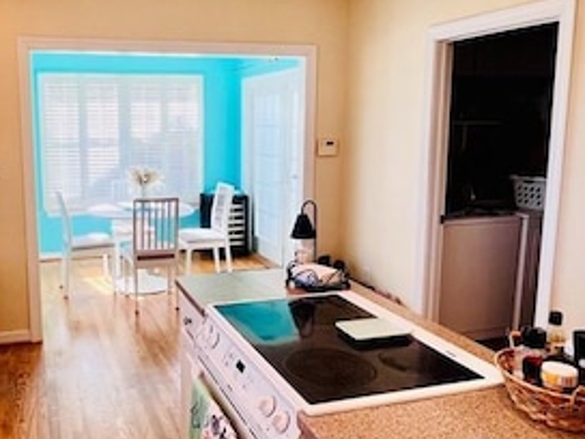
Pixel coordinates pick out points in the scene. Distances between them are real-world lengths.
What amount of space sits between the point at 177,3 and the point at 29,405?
2.60 meters

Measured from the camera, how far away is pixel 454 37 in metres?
3.35

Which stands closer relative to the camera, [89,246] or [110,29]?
[110,29]

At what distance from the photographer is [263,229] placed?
6.18 metres

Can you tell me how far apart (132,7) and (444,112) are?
2016 mm

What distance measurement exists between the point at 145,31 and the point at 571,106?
2366 mm

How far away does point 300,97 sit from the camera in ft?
14.0

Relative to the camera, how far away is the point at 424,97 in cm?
356

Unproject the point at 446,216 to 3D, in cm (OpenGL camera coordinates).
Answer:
(91, 3, -385)

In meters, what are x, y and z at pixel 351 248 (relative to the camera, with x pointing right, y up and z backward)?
(0.38, -0.20, -4.39)

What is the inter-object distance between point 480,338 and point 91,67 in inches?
181

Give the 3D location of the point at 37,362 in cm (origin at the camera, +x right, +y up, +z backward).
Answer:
(-162, -90, -339)

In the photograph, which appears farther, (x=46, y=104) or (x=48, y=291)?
(x=46, y=104)

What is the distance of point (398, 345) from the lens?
1749 millimetres

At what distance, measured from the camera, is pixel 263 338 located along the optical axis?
1.70 m

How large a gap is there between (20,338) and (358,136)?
2737 mm

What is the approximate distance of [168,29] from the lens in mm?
3586

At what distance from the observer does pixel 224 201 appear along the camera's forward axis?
5522 millimetres

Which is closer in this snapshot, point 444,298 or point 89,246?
point 444,298

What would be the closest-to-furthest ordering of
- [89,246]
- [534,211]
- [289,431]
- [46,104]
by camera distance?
[289,431] < [534,211] < [89,246] < [46,104]

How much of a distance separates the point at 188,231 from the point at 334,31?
2.23 meters

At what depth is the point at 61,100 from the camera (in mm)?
5878

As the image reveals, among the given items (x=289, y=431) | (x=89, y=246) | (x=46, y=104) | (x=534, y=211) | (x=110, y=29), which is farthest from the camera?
(x=46, y=104)
